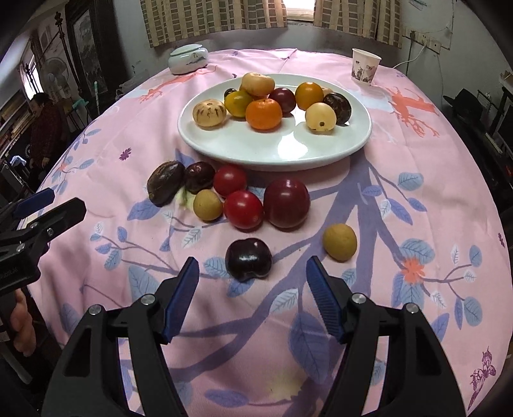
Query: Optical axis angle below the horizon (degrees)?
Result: 56
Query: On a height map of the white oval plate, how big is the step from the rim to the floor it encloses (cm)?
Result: 2.9
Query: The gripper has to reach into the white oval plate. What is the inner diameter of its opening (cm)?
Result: 24.1
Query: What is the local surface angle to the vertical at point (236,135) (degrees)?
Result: 89
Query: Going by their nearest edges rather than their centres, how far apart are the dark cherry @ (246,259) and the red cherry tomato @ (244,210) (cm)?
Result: 1.6
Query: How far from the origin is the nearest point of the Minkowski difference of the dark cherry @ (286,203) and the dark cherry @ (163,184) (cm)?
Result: 8.3
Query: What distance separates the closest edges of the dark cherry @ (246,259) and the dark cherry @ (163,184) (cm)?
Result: 8.3
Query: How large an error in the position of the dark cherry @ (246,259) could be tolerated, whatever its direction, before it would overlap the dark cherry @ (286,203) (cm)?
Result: 2.1
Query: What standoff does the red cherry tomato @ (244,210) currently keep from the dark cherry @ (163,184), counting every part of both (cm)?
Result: 5.6
